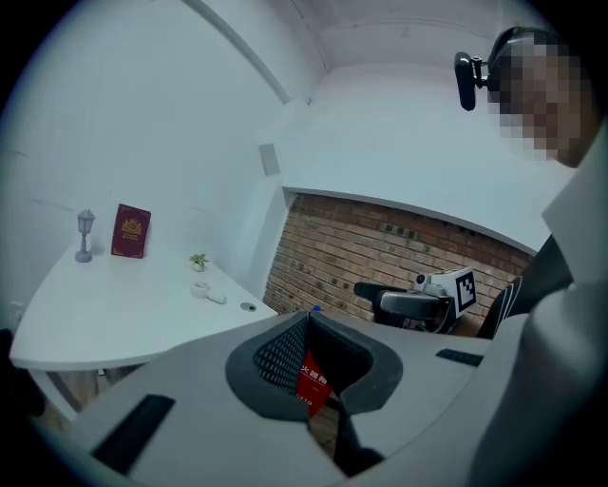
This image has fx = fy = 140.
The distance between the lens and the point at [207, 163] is 65 centimeters.
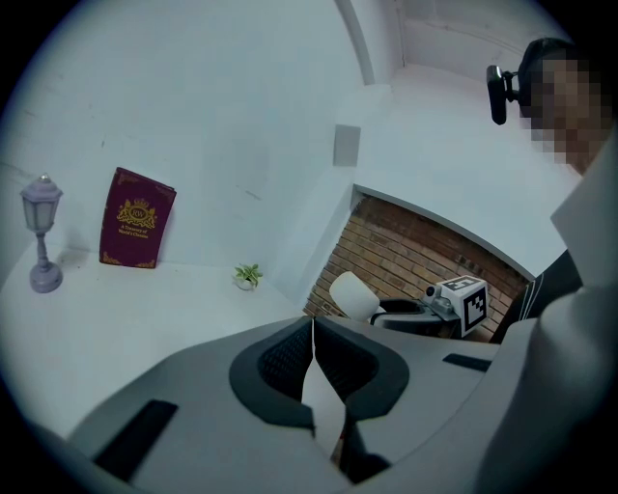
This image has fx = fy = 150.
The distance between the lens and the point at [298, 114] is 47 centimeters.
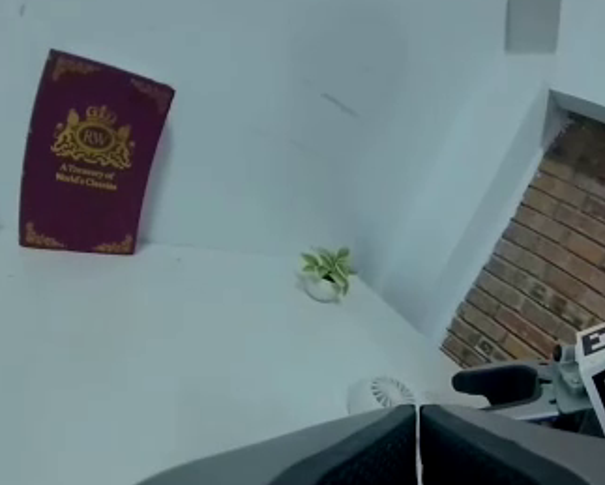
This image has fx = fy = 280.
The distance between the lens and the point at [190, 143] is 42 centimeters.
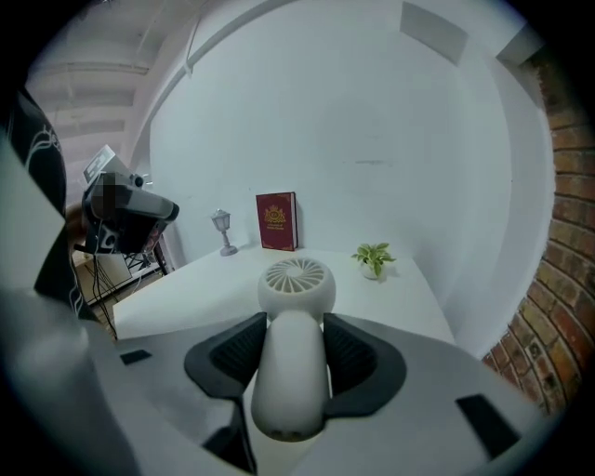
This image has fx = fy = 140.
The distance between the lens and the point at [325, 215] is 48 centimeters.
